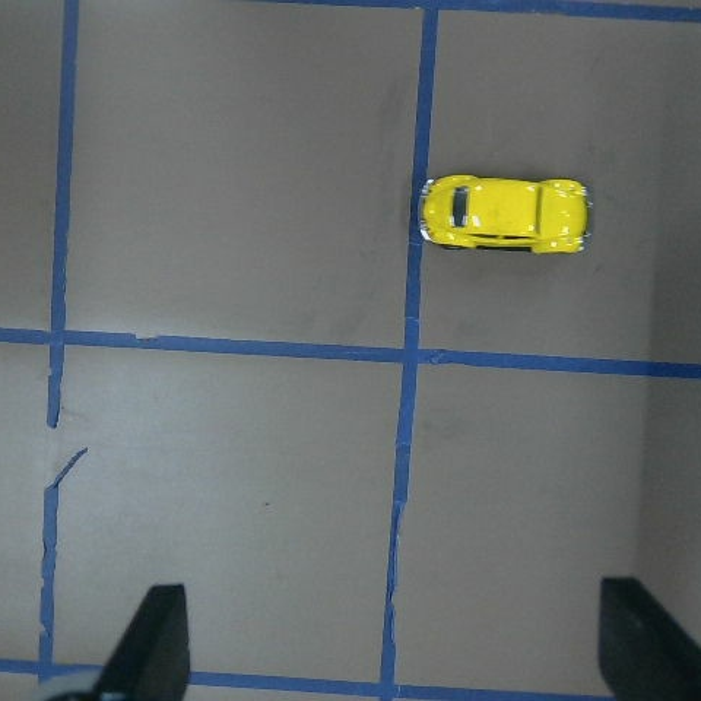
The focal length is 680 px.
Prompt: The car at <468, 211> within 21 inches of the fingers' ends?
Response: yes

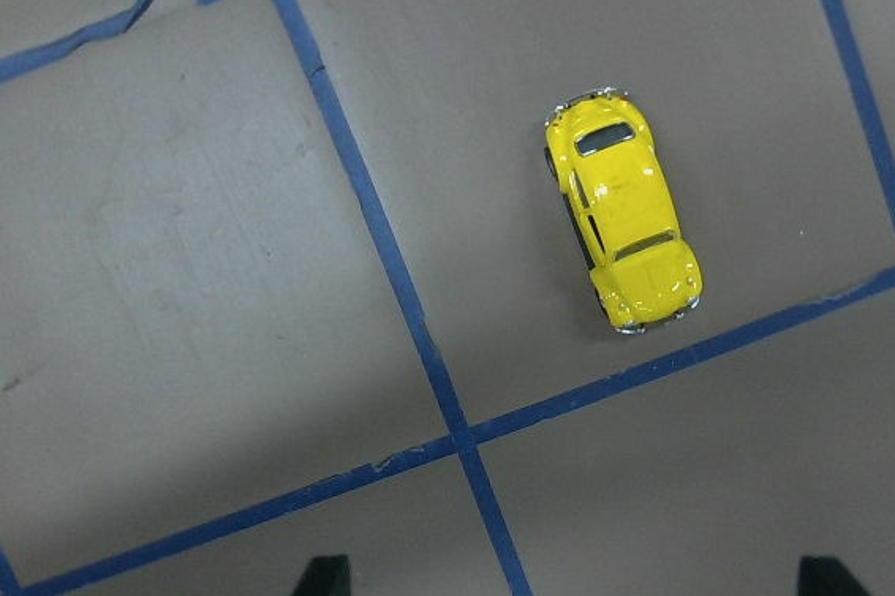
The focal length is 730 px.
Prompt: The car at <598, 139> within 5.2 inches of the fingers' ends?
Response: no

